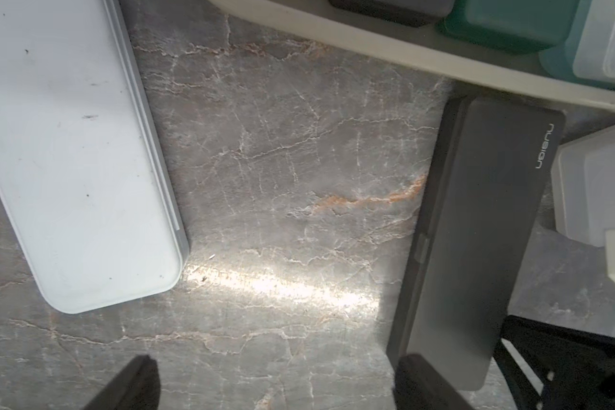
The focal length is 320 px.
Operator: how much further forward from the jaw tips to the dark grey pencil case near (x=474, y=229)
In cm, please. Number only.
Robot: 12.0
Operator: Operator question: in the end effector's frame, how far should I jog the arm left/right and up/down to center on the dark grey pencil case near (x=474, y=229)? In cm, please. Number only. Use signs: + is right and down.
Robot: [13.7, 3.3]
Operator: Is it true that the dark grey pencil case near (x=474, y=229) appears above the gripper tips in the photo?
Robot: yes
